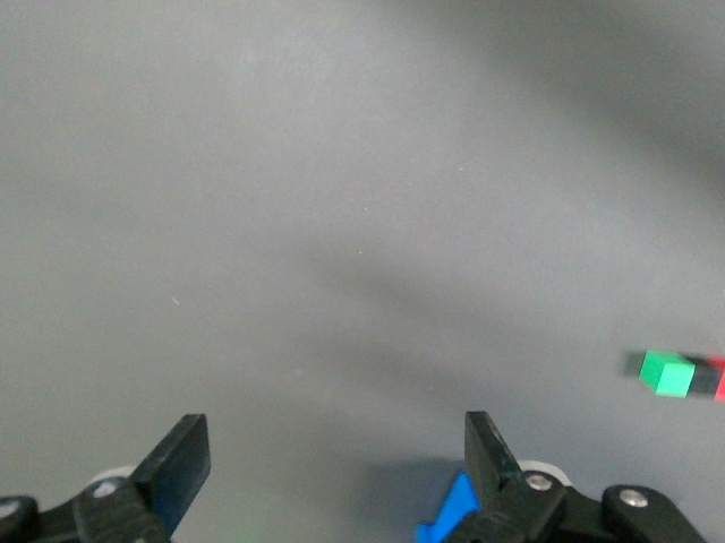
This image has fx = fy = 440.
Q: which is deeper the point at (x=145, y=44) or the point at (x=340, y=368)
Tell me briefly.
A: The point at (x=340, y=368) is deeper.
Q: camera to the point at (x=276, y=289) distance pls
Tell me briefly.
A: Roughly 0.488m from the viewpoint.
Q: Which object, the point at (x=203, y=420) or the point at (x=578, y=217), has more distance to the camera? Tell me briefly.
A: I'd go with the point at (x=578, y=217).
